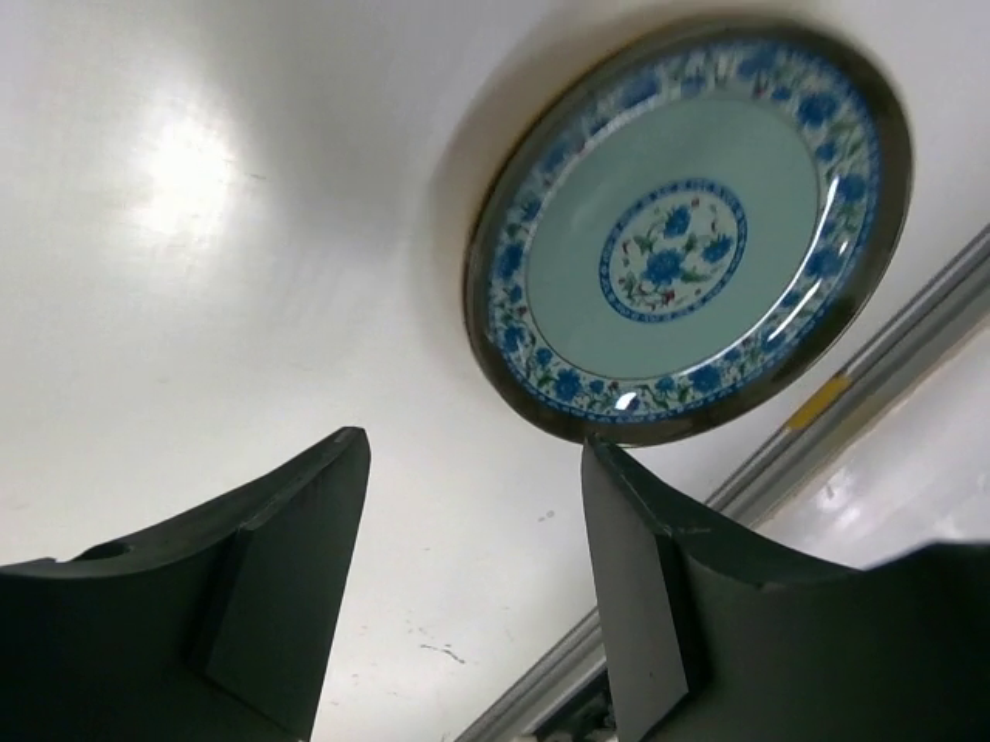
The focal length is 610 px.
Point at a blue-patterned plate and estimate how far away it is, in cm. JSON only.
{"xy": [689, 228], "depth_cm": 20.2}
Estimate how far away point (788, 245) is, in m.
0.214
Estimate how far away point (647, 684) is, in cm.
8.4
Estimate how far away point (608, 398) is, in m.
0.236
